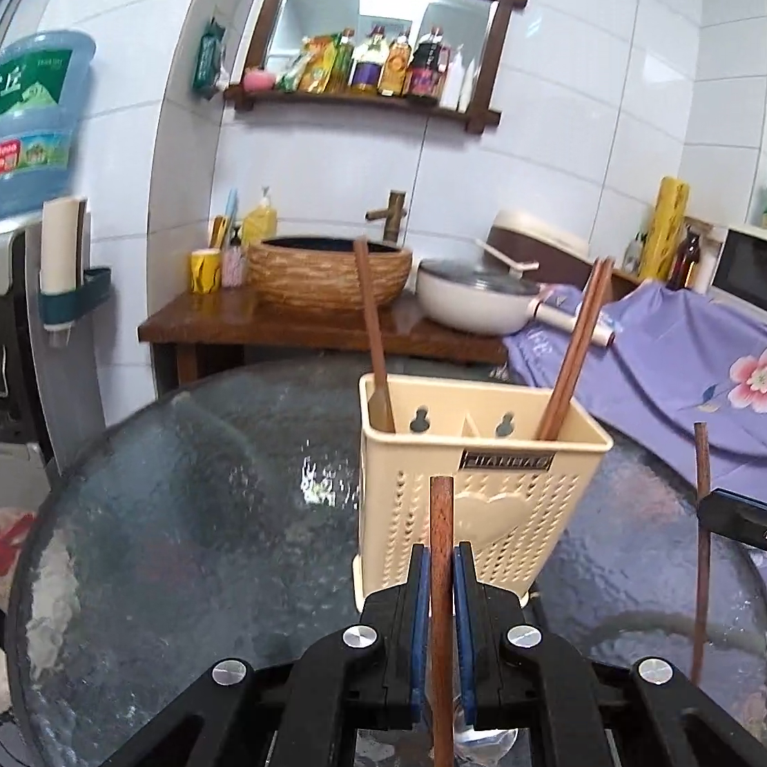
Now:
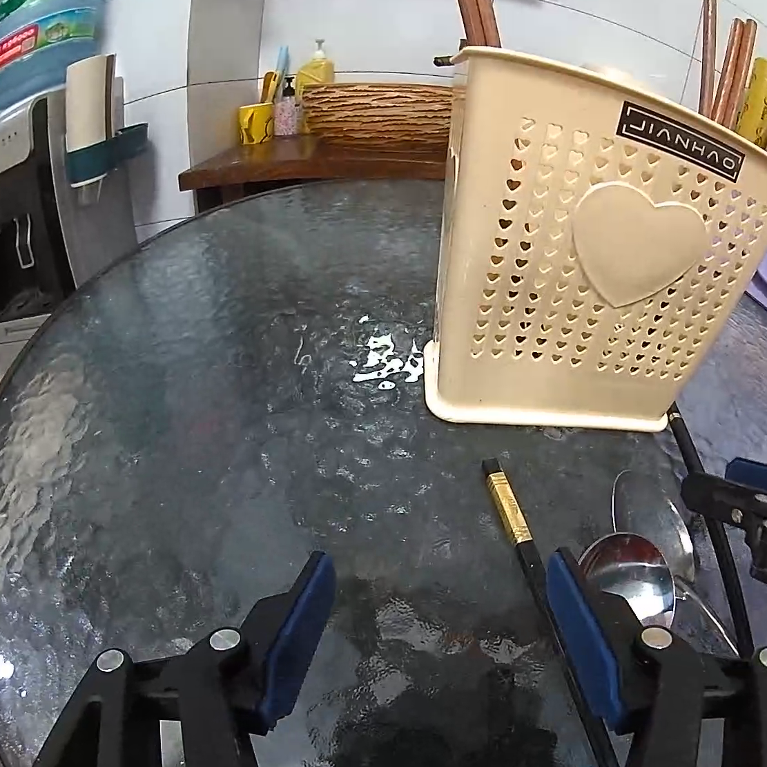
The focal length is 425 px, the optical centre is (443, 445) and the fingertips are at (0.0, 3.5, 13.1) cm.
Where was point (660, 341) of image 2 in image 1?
[508, 561]
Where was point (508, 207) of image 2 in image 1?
[395, 515]
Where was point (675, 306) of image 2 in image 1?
[514, 543]
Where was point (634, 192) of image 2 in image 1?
[473, 498]
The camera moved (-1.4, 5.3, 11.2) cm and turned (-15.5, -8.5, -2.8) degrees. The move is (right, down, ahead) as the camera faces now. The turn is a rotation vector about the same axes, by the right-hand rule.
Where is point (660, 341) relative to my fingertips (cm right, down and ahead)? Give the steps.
In image 1: (508, 561)
Lens distortion: too large to triangulate
Estimated depth ~ 16.7 cm
Right of the camera ~ 9.6 cm
Down from the camera ~ -4.6 cm
Offset = (right, down, depth) - fingertips = (9.6, -4.6, 16.7) - (0.0, 3.5, 13.1) = (9.6, -8.1, 3.6) cm
Between the fingers? no
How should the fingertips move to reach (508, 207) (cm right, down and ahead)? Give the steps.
In image 1: (395, 515)
Lens distortion: too large to triangulate
Estimated depth ~ 12.3 cm
Right of the camera ~ 2.1 cm
Down from the camera ~ -7.9 cm
Offset = (right, down, depth) - fingertips = (2.1, -7.9, 12.3) - (0.0, 3.5, 13.1) = (2.1, -11.4, -0.8) cm
Between the fingers? no
